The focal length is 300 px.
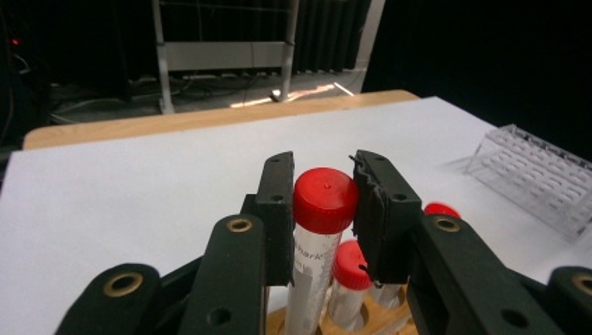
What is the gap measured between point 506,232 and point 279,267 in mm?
398

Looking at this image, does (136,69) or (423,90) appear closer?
(423,90)

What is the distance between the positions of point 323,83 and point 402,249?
252.4cm

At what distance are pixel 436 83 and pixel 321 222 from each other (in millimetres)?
1479

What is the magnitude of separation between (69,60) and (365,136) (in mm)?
1784

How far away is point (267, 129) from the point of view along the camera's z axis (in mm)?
498

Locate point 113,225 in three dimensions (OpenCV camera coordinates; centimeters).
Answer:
(-18.0, 5.7, 29.8)

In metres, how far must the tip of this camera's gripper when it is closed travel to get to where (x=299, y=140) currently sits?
0.374

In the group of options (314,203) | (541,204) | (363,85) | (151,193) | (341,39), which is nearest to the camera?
(314,203)

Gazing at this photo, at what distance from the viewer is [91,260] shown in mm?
264

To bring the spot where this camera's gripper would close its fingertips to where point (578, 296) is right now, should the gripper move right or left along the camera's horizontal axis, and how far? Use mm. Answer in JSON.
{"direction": "right", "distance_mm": 40}

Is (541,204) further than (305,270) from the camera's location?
Yes

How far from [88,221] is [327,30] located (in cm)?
248.0

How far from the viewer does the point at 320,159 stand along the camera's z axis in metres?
0.445

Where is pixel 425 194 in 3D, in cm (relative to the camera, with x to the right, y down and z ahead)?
(17.5, 3.6, 41.1)

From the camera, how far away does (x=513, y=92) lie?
3.529 ft

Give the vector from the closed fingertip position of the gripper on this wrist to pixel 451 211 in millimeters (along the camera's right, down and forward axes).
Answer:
(81, 18, 63)

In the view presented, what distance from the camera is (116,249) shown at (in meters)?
0.277

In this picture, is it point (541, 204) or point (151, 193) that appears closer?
point (151, 193)

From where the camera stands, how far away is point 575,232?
371 millimetres

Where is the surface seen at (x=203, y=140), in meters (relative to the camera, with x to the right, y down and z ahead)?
(-0.137, -0.041, 0.446)

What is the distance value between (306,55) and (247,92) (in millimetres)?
683

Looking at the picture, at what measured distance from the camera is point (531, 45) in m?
0.999

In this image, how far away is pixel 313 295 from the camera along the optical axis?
0.114 meters

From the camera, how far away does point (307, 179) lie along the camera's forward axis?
9.0cm

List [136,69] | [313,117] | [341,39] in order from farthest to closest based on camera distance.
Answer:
[341,39] → [136,69] → [313,117]

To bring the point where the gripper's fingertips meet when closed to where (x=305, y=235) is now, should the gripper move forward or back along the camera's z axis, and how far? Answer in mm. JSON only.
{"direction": "back", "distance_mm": 19}
